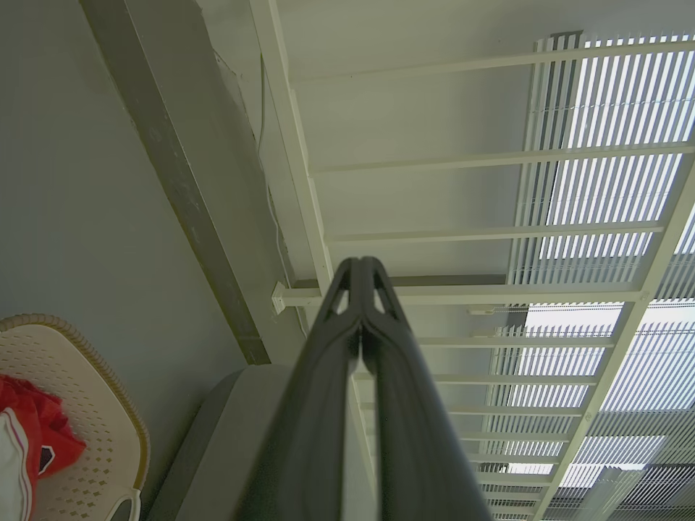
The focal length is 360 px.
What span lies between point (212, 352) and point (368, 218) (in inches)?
23.26

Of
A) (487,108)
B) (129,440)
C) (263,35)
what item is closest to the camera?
(129,440)

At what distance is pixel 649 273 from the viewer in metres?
0.836

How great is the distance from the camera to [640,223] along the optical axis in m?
0.783

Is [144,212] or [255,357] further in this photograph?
[255,357]

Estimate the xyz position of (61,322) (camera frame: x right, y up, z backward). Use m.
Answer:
(-0.276, -0.060, -0.331)

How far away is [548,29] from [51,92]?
929 mm

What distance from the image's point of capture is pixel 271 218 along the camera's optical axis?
39.37 inches

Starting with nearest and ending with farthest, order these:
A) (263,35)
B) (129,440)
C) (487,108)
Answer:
(129,440) → (263,35) → (487,108)

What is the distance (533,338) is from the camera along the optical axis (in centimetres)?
105.9

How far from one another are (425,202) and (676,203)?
579 mm

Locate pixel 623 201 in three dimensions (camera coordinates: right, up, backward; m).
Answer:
(0.693, 0.148, -0.863)

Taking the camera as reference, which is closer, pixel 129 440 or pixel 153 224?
pixel 129 440

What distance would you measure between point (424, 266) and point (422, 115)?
459mm

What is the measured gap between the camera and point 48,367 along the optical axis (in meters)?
0.373

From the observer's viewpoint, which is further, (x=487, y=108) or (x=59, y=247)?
(x=487, y=108)

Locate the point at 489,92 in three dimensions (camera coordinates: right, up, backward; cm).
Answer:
(34.8, 41.2, -84.4)

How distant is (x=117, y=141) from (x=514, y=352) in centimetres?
115.7

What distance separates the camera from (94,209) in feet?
1.710

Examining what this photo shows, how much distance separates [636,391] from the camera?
1.281 m

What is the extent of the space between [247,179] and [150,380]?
492mm

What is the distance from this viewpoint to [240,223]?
83.1 centimetres

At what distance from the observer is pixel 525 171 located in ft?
2.771
